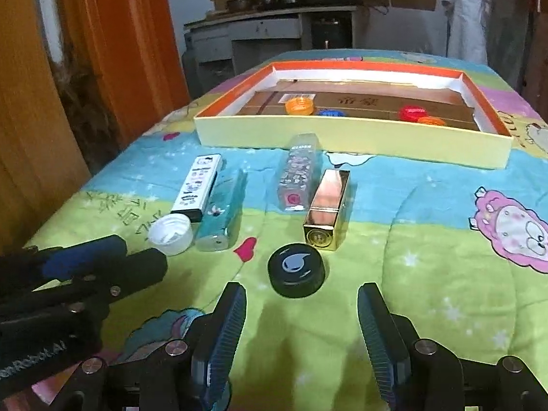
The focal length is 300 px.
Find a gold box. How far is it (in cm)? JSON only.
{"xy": [327, 210], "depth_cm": 17.5}
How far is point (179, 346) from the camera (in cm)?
7.4
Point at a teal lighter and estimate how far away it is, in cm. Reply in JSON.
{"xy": [223, 211], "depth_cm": 19.5}
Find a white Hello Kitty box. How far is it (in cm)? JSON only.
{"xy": [198, 193], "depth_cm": 21.5}
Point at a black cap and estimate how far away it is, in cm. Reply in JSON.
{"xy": [297, 269], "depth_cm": 15.1}
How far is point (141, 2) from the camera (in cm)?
28.0
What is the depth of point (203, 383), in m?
0.07
